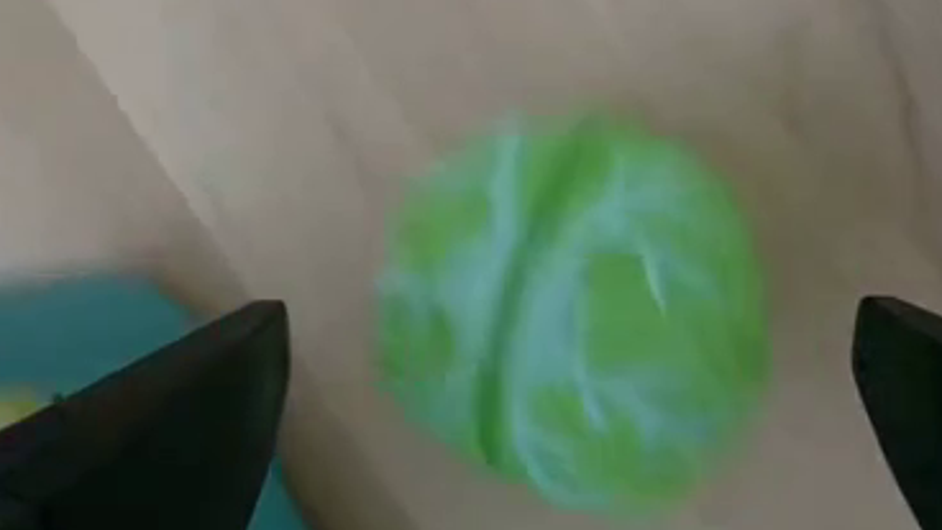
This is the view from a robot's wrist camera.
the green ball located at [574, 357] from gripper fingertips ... 1.6 cm
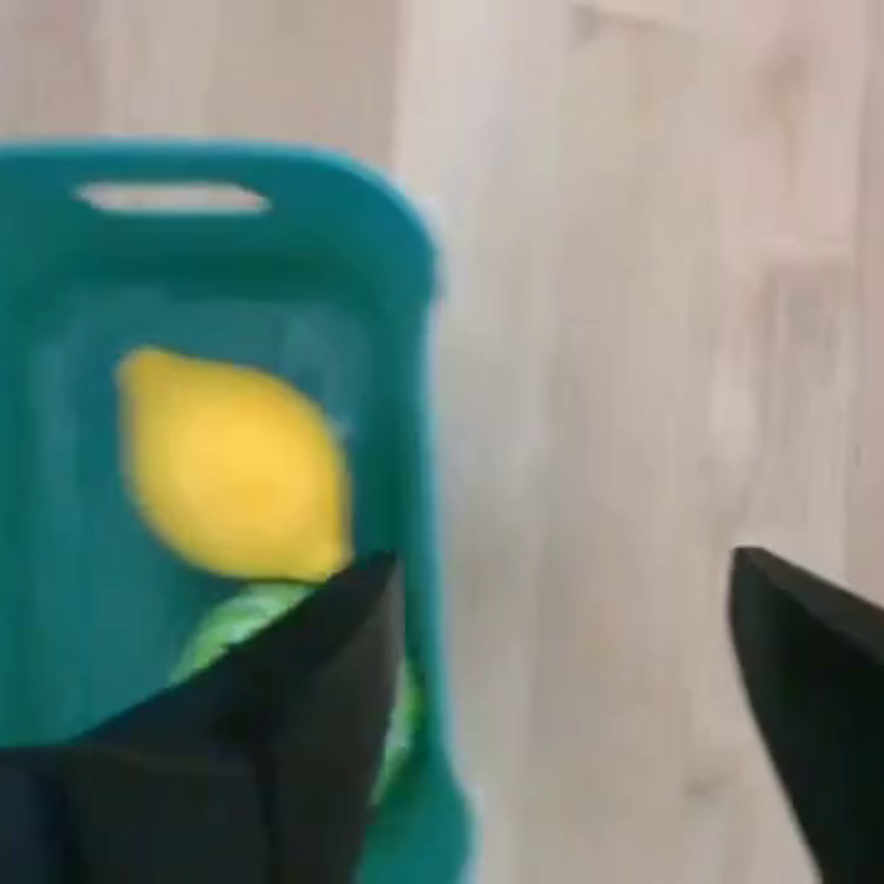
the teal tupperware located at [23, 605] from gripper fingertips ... 14.6 cm
